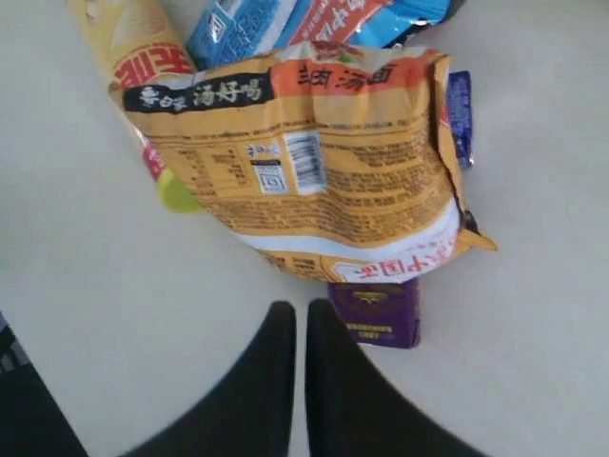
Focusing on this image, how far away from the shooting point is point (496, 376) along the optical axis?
27.0 cm

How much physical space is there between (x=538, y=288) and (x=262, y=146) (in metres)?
0.179

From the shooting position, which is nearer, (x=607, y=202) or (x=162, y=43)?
(x=607, y=202)

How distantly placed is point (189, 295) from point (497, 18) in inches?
11.31

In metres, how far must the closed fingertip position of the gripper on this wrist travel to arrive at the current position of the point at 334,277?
0.138

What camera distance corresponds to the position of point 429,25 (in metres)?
0.252

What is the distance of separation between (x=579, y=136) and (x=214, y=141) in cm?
21.2

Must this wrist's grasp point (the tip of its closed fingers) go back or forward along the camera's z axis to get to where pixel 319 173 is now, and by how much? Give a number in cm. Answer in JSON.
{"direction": "forward", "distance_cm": 10.7}

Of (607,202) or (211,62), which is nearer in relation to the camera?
(607,202)

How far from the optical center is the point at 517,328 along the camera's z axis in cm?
27.1

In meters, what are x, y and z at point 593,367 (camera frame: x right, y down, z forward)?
(0.156, 0.085, 0.254)

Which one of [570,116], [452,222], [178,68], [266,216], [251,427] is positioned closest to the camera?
[251,427]

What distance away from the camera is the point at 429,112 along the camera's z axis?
0.586ft

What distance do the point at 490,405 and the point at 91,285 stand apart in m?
0.311

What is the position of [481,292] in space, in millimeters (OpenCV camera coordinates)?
(106, 50, 281)

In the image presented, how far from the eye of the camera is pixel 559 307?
265 millimetres

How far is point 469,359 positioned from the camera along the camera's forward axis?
0.277 metres

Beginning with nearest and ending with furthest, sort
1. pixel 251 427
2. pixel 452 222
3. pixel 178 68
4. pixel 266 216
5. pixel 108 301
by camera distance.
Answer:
pixel 251 427
pixel 452 222
pixel 266 216
pixel 178 68
pixel 108 301

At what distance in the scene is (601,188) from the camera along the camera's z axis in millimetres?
268

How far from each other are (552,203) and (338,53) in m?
0.165

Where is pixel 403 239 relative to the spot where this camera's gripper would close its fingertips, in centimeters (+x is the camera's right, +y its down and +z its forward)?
(4.7, -1.8, 9.4)

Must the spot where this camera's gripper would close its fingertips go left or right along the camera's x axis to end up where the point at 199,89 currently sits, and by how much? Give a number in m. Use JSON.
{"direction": "left", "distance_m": 0.047}

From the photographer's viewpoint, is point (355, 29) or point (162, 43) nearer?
point (355, 29)

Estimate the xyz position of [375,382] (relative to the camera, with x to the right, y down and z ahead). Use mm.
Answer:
(12, 30, 81)

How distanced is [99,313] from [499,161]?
0.322m

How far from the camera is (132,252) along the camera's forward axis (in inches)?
15.04

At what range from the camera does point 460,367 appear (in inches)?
10.93
